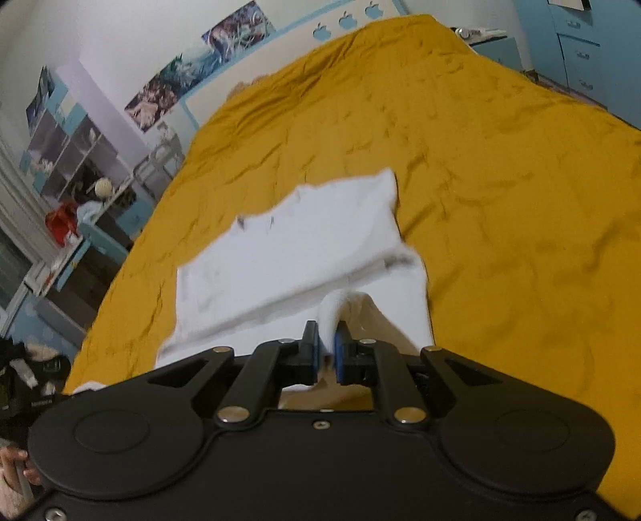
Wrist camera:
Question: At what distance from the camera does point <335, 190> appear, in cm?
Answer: 55.6 cm

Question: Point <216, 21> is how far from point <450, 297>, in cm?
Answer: 198.8 cm

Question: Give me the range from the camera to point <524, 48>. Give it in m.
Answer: 1.259 m

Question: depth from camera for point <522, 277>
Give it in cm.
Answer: 24.9 cm

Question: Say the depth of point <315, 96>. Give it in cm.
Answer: 124.9 cm

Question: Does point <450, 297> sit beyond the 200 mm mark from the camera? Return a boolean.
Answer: True

